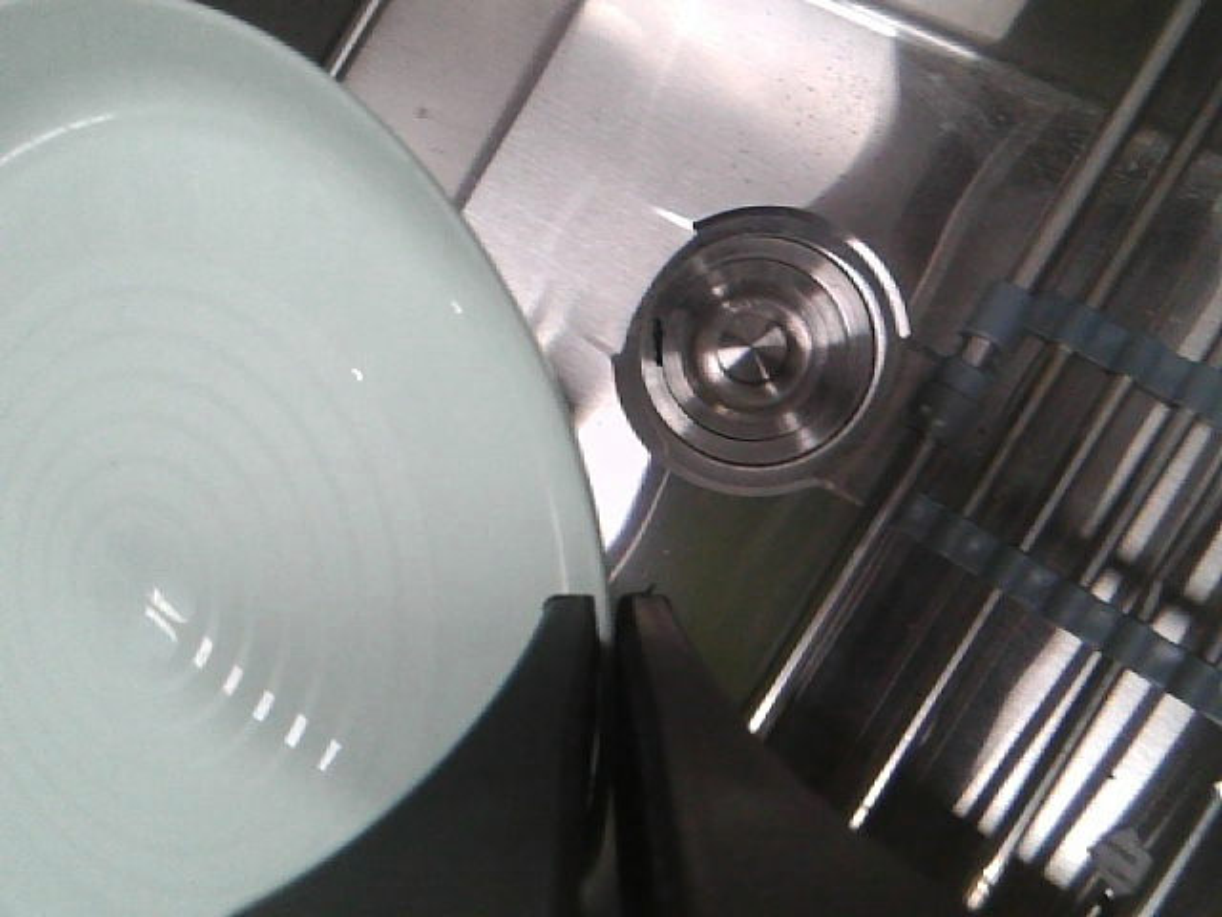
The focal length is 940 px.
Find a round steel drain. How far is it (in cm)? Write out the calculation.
Location: (749, 367)
Opposite edges: (681, 473), (832, 229)
Size in the image = sqrt((832 - 681)^2 + (473 - 229)^2) = 287 px
True size: about 13.6 cm
Distance = focal length * true size / size in the image = 940 * 13.6 / 287 = 44.5 cm
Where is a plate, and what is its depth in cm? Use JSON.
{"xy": [294, 501], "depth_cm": 14.5}
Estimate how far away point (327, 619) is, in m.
0.145
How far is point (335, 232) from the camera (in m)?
0.138
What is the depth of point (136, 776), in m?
0.155
